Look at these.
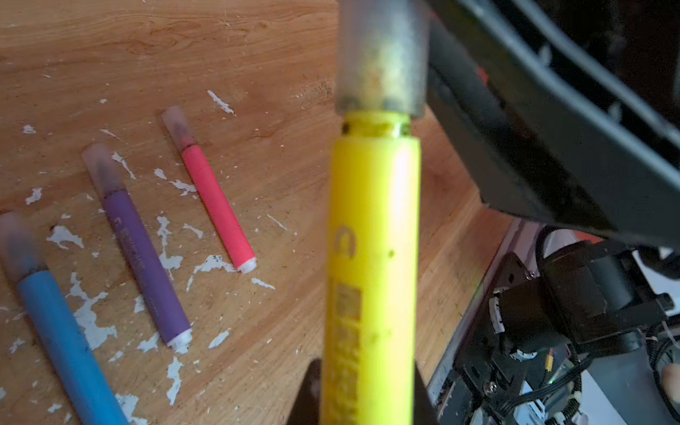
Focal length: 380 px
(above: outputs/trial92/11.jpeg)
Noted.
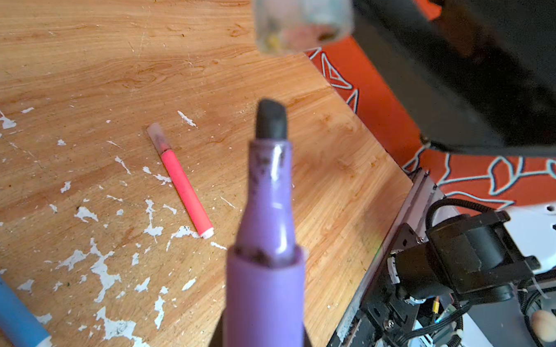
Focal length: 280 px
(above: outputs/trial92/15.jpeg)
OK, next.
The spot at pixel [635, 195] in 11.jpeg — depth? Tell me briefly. 2.7 inches.
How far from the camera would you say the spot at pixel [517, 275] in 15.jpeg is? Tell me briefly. 11.9 inches.
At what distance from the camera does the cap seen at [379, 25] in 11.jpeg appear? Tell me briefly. It's about 2.2 inches away.
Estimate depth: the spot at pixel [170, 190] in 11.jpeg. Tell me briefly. Around 11.3 inches.
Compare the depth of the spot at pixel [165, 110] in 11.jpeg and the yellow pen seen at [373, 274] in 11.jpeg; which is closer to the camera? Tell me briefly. The closer one is the yellow pen seen at [373, 274] in 11.jpeg.
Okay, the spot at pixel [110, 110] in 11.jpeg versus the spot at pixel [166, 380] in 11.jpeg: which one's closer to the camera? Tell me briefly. Pretty sure it's the spot at pixel [166, 380] in 11.jpeg.
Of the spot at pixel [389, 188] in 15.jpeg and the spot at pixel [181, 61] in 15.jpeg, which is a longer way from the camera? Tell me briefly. The spot at pixel [389, 188] in 15.jpeg, it's more distant.
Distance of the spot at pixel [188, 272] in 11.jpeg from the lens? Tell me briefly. It's 10.7 inches away.
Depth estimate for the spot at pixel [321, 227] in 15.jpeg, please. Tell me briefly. The camera is 15.3 inches from the spot at pixel [321, 227] in 15.jpeg.
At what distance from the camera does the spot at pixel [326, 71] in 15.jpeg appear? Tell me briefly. Approximately 27.6 inches.
